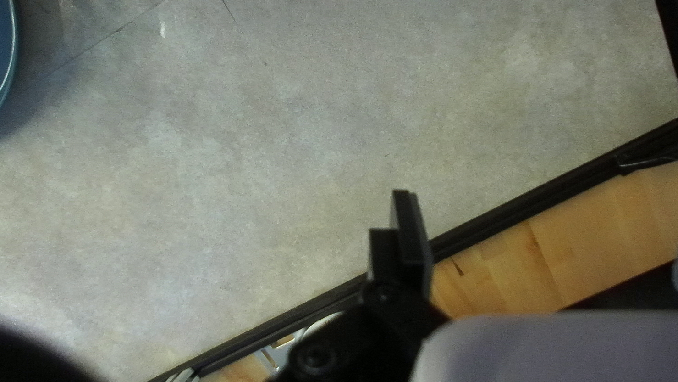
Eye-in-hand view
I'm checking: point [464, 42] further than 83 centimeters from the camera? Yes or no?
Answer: no
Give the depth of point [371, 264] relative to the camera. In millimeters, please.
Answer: 124 millimeters
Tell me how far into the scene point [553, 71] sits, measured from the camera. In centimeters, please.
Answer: 41.0 centimeters
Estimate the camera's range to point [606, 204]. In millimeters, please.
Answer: 470 millimeters
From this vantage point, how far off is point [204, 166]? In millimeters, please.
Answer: 429 millimeters
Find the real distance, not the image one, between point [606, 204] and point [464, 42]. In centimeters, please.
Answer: 21.7 centimeters
